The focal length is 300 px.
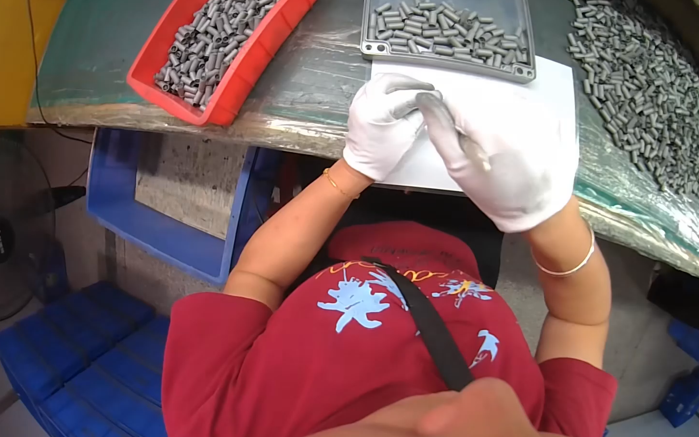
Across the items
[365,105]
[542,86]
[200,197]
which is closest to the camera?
[365,105]

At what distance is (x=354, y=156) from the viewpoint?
29.6 centimetres

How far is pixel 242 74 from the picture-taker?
1.000ft

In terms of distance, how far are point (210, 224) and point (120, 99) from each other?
45.1 cm

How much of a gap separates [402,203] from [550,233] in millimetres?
857

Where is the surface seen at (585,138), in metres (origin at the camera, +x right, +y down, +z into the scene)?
(0.343, -0.122, 0.318)

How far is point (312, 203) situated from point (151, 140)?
0.783m

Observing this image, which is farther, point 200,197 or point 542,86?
point 200,197

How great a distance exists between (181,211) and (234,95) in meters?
0.595

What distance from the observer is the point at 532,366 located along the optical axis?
18.9cm

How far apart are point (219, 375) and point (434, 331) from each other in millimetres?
167

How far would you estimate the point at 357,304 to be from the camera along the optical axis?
0.216m

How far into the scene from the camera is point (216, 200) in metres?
0.757

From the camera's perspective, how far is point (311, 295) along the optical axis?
23.2cm

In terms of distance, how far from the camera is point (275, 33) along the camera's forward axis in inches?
12.04

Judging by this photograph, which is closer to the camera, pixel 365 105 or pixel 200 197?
pixel 365 105

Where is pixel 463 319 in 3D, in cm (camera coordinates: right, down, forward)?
(9.2, 8.1, 21.6)

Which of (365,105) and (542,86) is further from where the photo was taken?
(542,86)

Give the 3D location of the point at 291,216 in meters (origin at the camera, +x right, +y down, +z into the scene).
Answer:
(-0.065, -0.003, 0.331)

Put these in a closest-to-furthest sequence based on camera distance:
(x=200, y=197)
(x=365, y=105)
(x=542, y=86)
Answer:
(x=365, y=105) < (x=542, y=86) < (x=200, y=197)

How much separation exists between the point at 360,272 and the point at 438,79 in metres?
0.256

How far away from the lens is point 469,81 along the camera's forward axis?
323 millimetres

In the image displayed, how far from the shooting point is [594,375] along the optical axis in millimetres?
168
